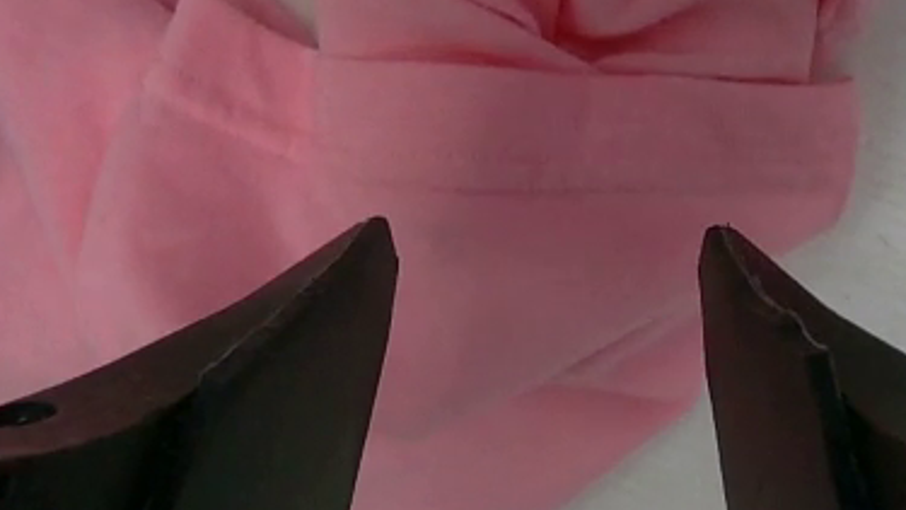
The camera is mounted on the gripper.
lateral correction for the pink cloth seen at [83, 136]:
left
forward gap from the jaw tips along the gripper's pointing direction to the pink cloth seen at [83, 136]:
0.048 meters
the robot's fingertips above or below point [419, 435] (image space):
above
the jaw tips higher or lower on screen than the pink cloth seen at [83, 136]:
lower
